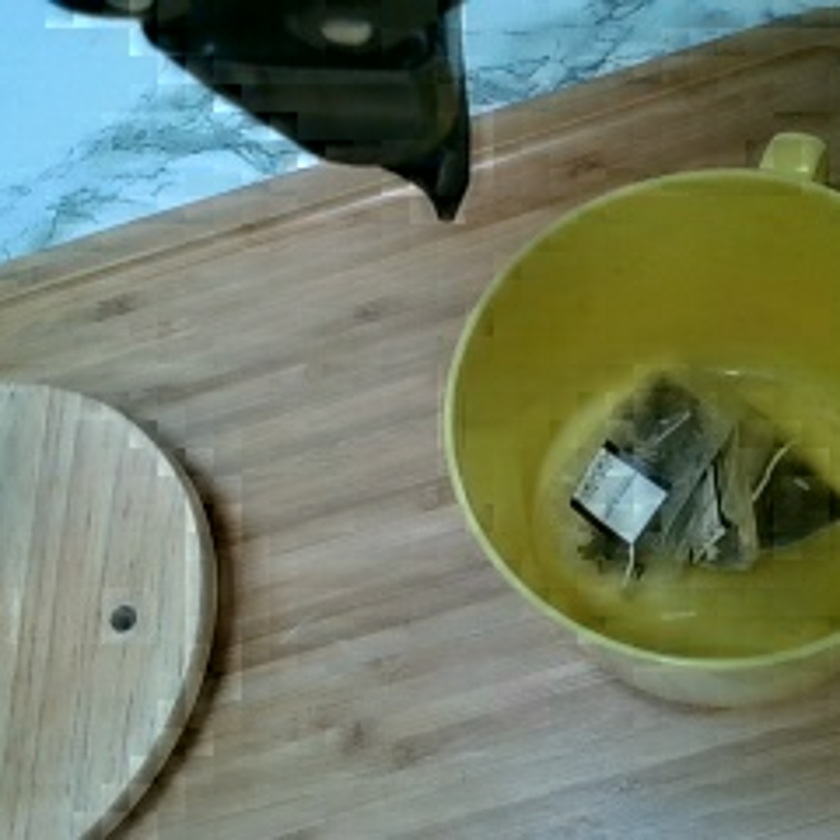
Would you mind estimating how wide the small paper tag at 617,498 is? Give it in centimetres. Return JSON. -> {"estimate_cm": 1.9}
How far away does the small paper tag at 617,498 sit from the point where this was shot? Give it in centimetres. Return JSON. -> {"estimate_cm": 26.5}
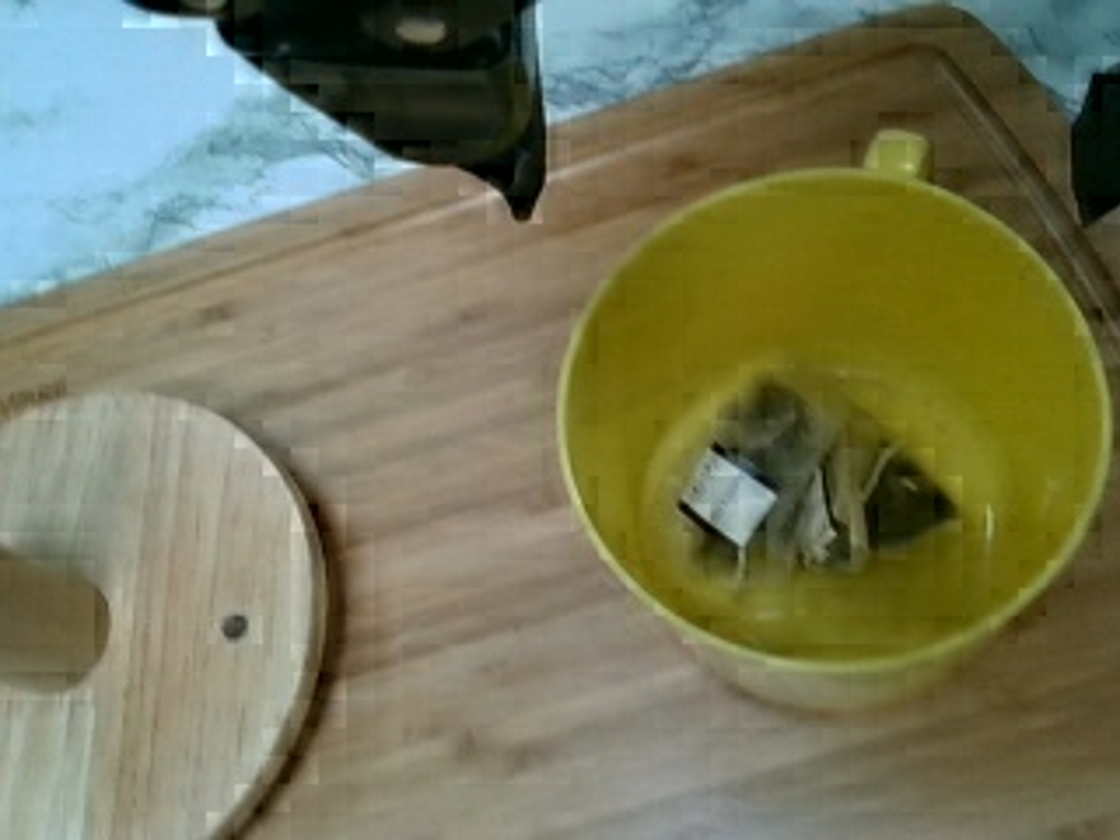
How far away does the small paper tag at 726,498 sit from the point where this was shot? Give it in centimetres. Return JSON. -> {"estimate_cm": 26.6}
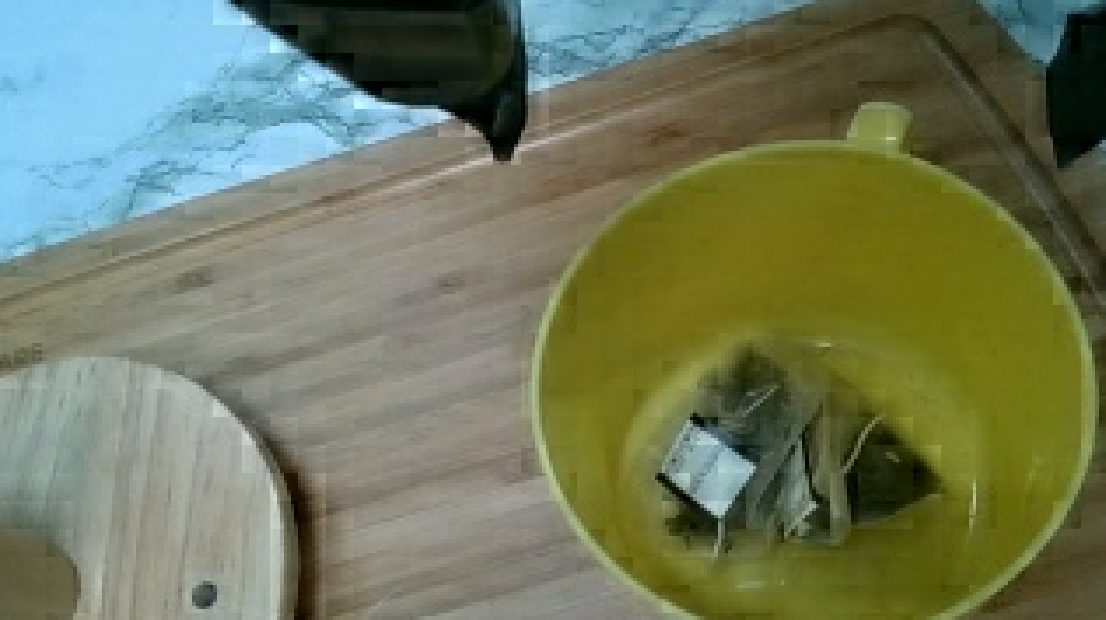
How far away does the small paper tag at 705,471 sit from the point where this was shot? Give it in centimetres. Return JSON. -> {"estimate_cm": 26.1}
